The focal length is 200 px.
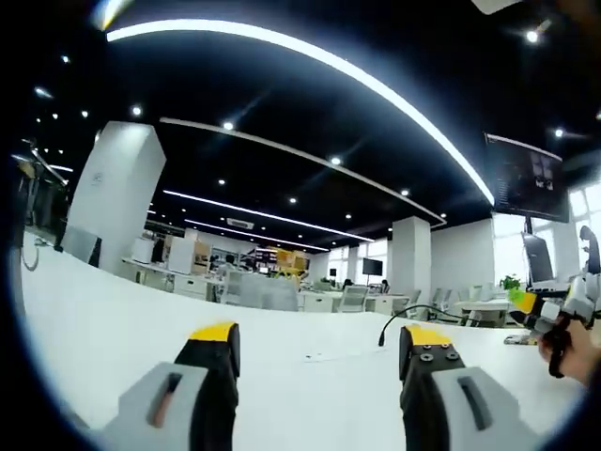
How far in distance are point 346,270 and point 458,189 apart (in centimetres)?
384.2

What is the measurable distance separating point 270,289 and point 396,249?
12.014 feet

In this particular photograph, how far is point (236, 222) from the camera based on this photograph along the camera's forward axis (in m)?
5.013

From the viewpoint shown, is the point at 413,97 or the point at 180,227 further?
the point at 180,227

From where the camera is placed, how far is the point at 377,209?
14.446ft

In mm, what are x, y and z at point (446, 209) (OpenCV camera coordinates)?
(2947, -497, 3756)

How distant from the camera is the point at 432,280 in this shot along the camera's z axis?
4.587m

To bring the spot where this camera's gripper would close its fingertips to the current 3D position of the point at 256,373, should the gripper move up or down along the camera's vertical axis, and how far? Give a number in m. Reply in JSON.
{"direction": "down", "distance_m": 0.207}

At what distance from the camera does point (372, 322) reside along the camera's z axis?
828 mm

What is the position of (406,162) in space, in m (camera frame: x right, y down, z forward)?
(1.424, -1.089, 2.767)

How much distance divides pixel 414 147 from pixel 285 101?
1874 millimetres

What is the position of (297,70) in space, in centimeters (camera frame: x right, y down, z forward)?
(-19.8, -168.9, 157.9)

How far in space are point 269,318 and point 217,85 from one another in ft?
8.347

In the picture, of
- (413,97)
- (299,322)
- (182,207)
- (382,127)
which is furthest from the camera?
(182,207)

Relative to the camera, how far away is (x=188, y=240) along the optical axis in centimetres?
189.3

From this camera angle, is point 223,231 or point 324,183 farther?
point 223,231

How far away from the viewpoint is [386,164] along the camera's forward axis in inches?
115.60

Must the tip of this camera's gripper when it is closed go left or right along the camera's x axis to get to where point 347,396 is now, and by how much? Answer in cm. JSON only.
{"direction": "right", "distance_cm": 5.3}

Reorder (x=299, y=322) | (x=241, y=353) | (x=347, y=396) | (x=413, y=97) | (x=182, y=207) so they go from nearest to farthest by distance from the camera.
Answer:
(x=347, y=396)
(x=241, y=353)
(x=299, y=322)
(x=413, y=97)
(x=182, y=207)

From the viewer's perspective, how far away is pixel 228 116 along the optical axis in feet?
7.366

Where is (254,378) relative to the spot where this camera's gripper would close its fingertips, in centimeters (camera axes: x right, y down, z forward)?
(-10.4, 20.3, 13.5)

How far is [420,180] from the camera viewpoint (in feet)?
10.253

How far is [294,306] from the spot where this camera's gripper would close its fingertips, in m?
1.442

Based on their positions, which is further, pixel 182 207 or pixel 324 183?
pixel 182 207

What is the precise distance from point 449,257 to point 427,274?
1.071m

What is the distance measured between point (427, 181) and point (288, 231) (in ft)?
12.494

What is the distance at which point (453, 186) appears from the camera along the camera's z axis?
2.993 metres
